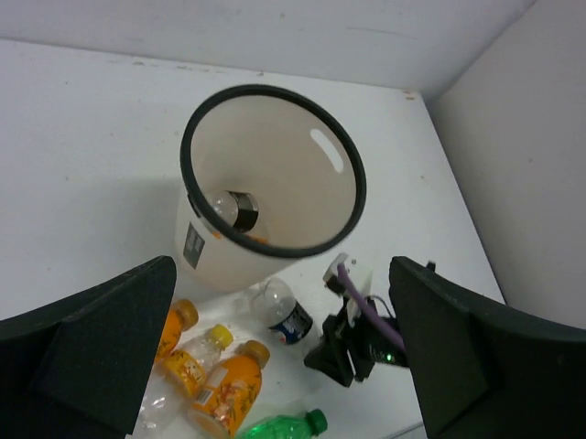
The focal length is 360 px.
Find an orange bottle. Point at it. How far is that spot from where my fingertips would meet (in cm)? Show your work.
Where the fingertips would meet: at (281, 263), depth ~ 14.9 cm
Orange bottle: at (224, 400), depth ~ 41.0 cm
Ahead = object depth - fingertip depth = 41.0 - 14.9 = 26.1 cm
Right of the fingertips ~ -7.6 cm
Down from the fingertips ~ 18.7 cm
Distance = sqrt(ahead**2 + right**2 + down**2) = sqrt(26.1**2 + (-7.6)**2 + 18.7**2) = 33.0 cm
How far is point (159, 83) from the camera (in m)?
0.620
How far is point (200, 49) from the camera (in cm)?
64.2
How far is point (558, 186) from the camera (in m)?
0.690
